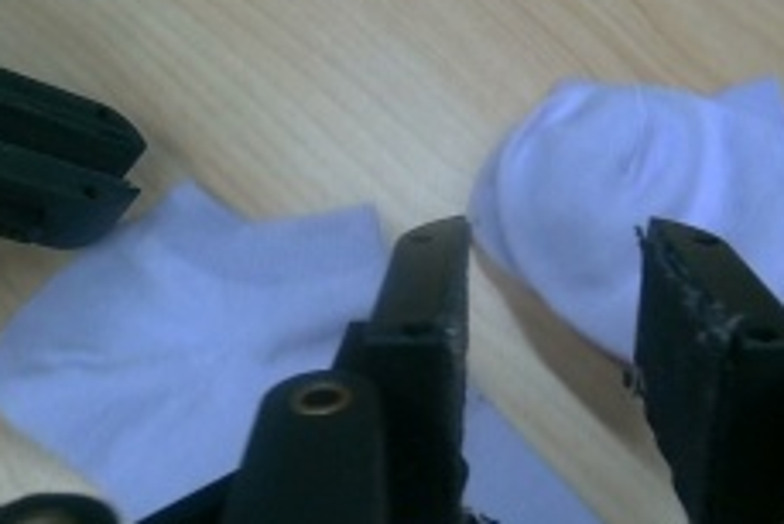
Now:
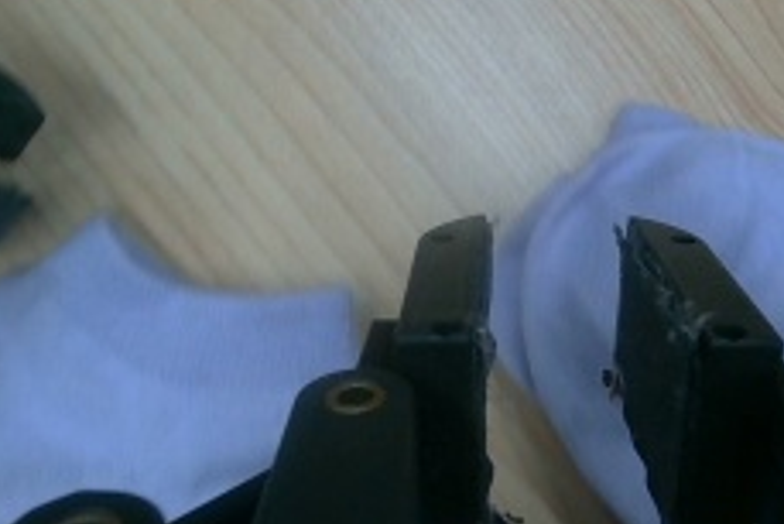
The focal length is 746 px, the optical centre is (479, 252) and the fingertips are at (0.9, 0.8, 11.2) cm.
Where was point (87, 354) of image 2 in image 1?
[184, 274]
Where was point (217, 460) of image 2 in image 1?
[287, 335]
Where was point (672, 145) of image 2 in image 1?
[591, 94]
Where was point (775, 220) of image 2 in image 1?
[668, 132]
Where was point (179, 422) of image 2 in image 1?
[255, 313]
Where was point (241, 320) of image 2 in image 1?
[292, 237]
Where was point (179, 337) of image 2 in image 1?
[249, 256]
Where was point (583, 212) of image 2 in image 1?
[534, 139]
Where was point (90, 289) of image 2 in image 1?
[183, 230]
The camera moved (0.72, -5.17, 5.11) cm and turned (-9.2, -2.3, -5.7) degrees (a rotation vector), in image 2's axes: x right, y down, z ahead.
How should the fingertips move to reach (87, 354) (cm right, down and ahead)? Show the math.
Match in image 1: (184, 274)
Lens distortion: small
With the camera's turn undone = (184, 274) rotated by (9.2, 2.3, 5.7) degrees = (220, 126)
Parallax in y = 126 - 354 = -228 px
Pixels from centre = 126 - 252 = -126 px
Depth = (focal length * move down - pixels from centre * move ahead) / parallax = (746 * (-5.17) - (-126) * 5.11) / (-228) = (-3856.82 - (-643.86)) / (-228) = -3212.96 / (-228) = 14.1 cm
Right of the camera = (x - centre x) * depth / focal length = (87 - 479) * 14.1 / 746 = -7.4 cm
Down from the camera = (y - centre y) * depth / focal length = (354 - 252) * 14.1 / 746 = 1.9 cm
From the fingertips = (right, down, depth) - fingertips = (-7.4, 1.9, 14.1) - (0.9, 0.8, 11.2) = (-8.3, 1.1, 2.9) cm
Would closing now pinch that exact spot? no
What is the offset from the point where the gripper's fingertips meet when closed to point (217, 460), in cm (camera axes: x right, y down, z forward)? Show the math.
Match in image 1: (287, 335)
Lens distortion: small
With the camera's turn undone = (287, 335) rotated by (9.2, 2.3, 5.7) degrees = (318, 197)
Parallax in y = 197 - 460 = -263 px
Pixels from centre = 197 - 252 = -55 px
Depth = (focal length * move down - pixels from centre * move ahead) / parallax = (746 * (-5.17) - (-55) * 5.11) / (-263) = (-3856.82 - (-281.05)) / (-263) = -3575.77 / (-263) = 13.6 cm
Right of the camera = (x - centre x) * depth / focal length = (217 - 479) * 13.6 / 746 = -4.8 cm
Down from the camera = (y - centre y) * depth / focal length = (460 - 252) * 13.6 / 746 = 3.8 cm
From the fingertips = (right, down, depth) - fingertips = (-4.8, 3.8, 13.6) - (0.9, 0.8, 11.2) = (-5.7, 3.0, 2.4) cm
Would closing now pinch that exact spot? no
